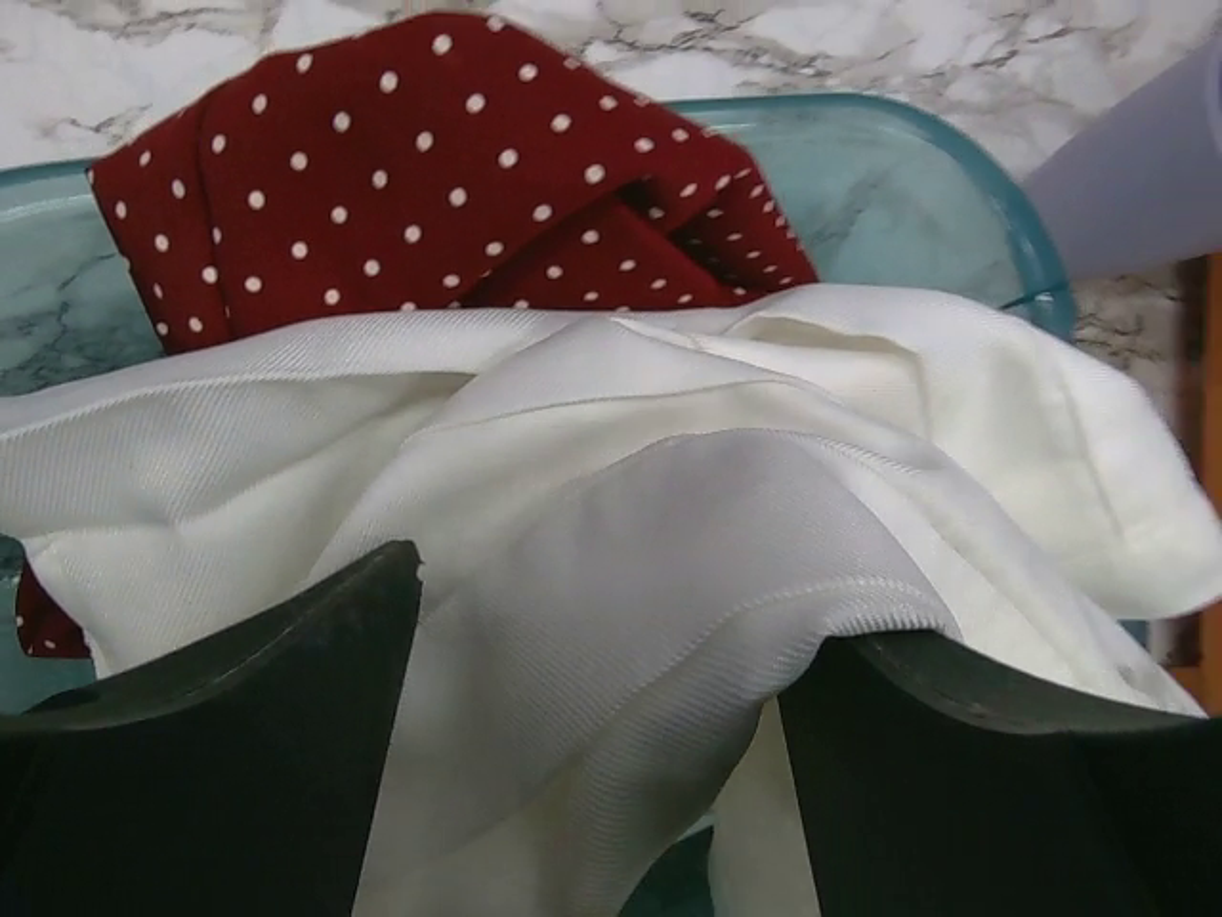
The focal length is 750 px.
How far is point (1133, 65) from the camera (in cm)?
39.8
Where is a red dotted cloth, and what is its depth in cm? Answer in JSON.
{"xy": [434, 161], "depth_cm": 14.5}
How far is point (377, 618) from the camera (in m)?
0.126
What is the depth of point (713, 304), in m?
0.191
